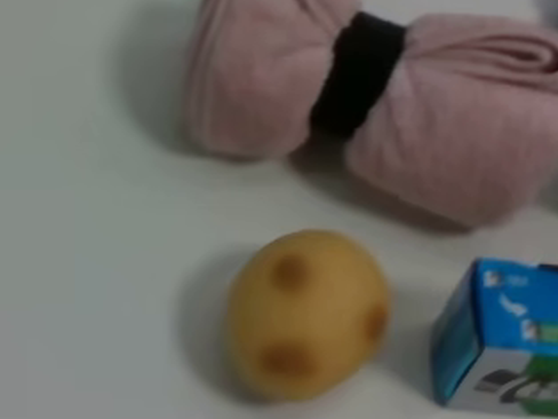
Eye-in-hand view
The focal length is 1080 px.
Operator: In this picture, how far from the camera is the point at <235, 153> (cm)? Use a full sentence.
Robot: The camera is separated from the point at <235, 153> by 50.4 cm.
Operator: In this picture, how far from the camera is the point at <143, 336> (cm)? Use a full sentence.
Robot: The camera is separated from the point at <143, 336> by 45.8 cm.
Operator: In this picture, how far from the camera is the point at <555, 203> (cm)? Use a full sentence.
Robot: The camera is separated from the point at <555, 203> by 53.3 cm.
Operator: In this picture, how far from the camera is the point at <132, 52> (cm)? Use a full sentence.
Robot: The camera is separated from the point at <132, 52> by 53.3 cm.
